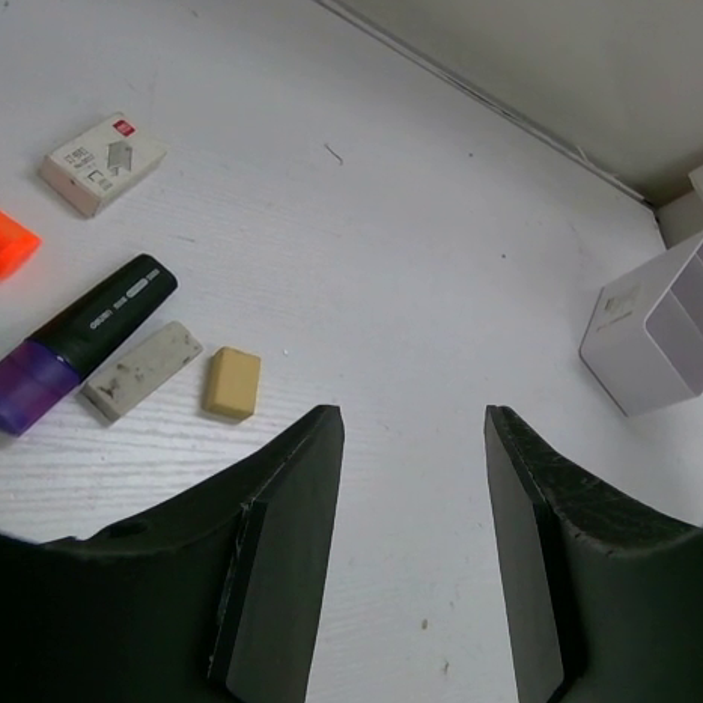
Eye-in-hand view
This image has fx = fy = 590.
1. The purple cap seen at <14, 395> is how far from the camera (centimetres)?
22.4
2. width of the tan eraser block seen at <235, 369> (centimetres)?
2.5
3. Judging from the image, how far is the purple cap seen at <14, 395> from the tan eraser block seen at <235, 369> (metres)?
0.097
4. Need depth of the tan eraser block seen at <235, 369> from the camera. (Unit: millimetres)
299
